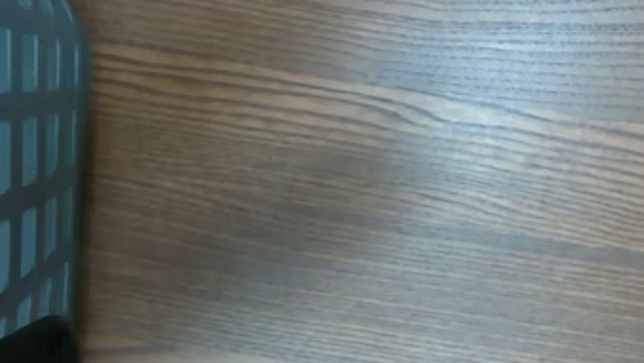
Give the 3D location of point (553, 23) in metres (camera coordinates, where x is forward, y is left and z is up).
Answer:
(0.323, -0.128, 0.087)

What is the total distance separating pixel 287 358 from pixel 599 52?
0.806 ft

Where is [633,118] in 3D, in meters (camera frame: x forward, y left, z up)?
(0.328, -0.176, 0.035)

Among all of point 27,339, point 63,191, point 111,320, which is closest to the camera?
point 27,339

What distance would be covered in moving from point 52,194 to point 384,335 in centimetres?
18.7

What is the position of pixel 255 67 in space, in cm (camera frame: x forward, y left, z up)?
(33.8, 3.5, 6.2)

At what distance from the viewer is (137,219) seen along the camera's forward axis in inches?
13.97

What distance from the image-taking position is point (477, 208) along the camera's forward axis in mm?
342

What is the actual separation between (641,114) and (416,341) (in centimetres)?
18.1

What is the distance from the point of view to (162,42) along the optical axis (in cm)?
33.9

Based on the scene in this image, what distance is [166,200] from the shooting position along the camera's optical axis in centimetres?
35.2

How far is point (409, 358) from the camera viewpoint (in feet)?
1.17

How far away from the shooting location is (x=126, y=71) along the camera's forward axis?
1.125 feet

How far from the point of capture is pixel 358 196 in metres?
0.34

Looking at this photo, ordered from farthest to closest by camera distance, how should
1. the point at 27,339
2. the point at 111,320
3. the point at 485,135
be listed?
the point at 111,320
the point at 485,135
the point at 27,339

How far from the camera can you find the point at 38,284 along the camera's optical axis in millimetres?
286

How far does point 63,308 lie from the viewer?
328 millimetres

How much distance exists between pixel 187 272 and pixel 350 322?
95 mm

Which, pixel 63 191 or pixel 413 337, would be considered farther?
pixel 413 337

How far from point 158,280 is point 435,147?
6.71 inches

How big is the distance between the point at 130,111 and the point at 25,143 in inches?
3.71
